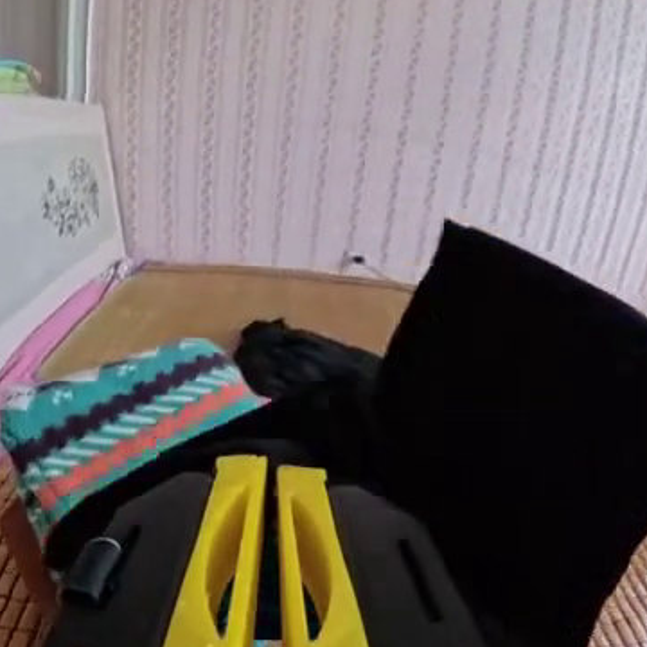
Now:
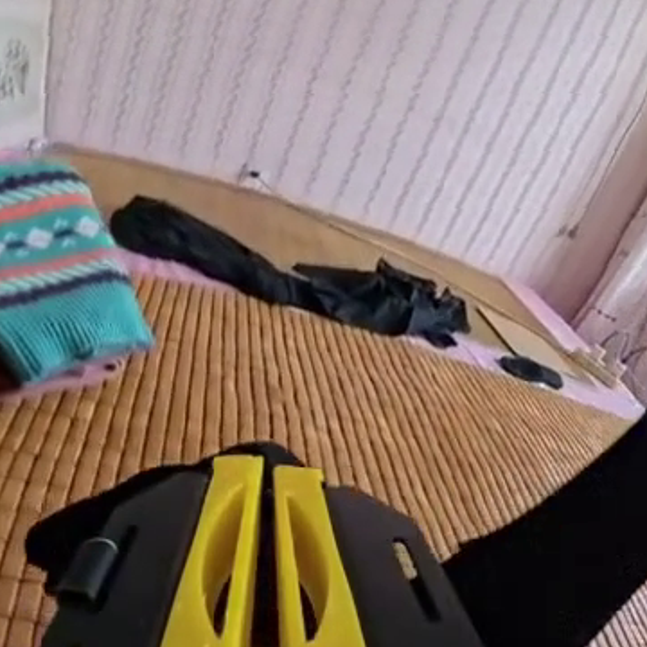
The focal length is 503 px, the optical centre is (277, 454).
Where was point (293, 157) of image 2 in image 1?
[396, 234]
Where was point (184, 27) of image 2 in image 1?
[253, 113]
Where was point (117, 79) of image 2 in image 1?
[194, 182]
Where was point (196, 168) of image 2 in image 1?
[295, 263]
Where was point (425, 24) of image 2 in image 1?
[503, 62]
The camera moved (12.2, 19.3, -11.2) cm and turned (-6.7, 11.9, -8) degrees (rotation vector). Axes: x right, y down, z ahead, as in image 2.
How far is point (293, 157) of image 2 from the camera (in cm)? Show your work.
Match in image 1: (396, 234)
Lens distortion: too large to triangulate
Depth by eye ≈ 154.6 cm
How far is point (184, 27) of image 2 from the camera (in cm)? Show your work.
Match in image 1: (253, 113)
Lens distortion: too large to triangulate
Depth by eye ≈ 122.1 cm
